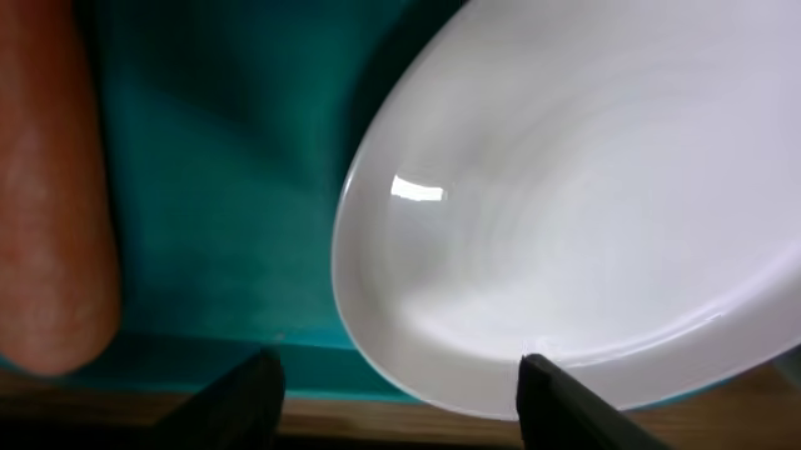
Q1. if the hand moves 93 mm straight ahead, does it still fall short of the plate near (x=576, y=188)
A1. Nope

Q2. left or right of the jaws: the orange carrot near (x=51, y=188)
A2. left

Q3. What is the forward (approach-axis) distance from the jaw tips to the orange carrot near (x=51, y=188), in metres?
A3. 0.016

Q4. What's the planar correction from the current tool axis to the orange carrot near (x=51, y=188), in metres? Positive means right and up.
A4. (-0.080, 0.039)

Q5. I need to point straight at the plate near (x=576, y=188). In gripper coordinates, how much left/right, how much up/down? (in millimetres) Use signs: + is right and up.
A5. (55, 28)

